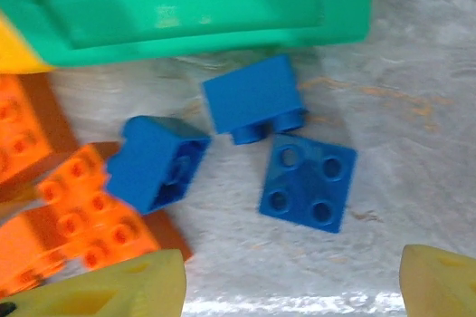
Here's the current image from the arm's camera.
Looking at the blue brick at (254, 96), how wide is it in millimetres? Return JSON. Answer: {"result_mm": 31}
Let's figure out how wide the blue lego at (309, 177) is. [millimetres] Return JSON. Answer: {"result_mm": 30}
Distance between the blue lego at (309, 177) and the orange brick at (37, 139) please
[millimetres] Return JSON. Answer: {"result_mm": 116}
